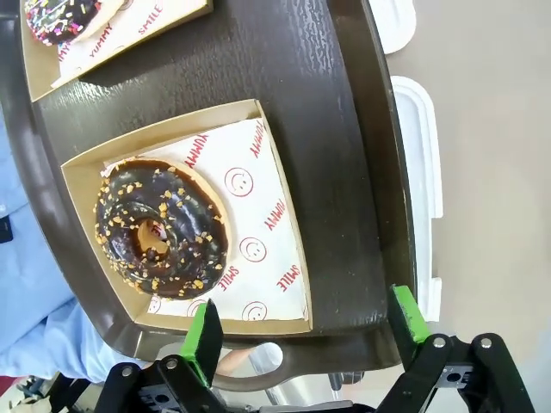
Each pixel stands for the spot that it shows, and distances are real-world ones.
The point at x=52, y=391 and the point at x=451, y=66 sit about 379.5cm from each other.
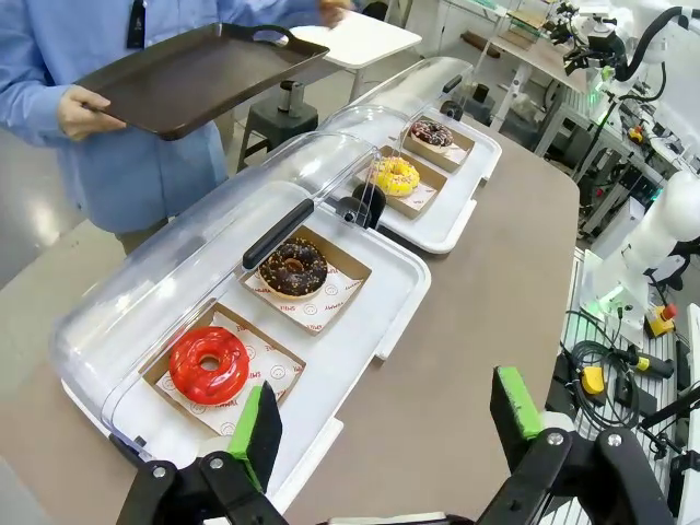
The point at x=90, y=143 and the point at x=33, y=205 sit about 152.0cm from each other.
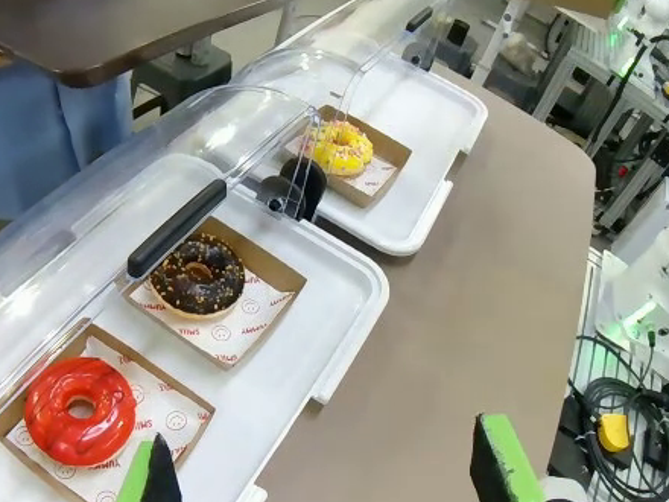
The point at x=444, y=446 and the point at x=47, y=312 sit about 38.6cm from each other.
